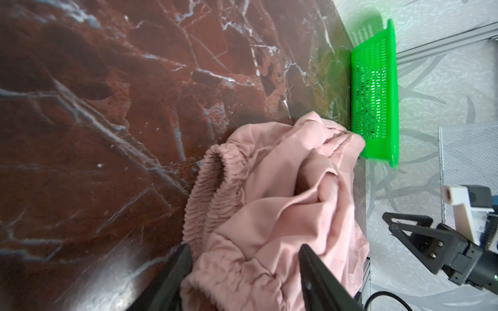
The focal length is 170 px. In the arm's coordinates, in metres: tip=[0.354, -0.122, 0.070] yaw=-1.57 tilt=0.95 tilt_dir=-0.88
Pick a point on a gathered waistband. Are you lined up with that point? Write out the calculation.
Gathered waistband: at (215, 188)
Spot straight below the gripper: (190, 231)
Error right in the picture ≈ 0.019 m
Error up in the picture ≈ 0.029 m
Picture right, in the arm's axes = (cos(yaw), sin(yaw)) = (cos(-1.57), sin(-1.57)) = (0.001, -1.000)
Picture up, in the arm's axes = (-sin(yaw), cos(yaw)) = (1.000, 0.001)
Move = error right · picture right + error up · picture up = 0.019 · (0.001, -1.000) + 0.029 · (1.000, 0.001) = (0.029, -0.019) m
Goal = tip + move = (0.354, -0.122) + (0.029, -0.019) = (0.383, -0.141) m
Distance to move = √(0.029² + (-0.019)²) = 0.035 m
Lined up (within 0.02 m)? 0.035 ≥ 0.02, so no
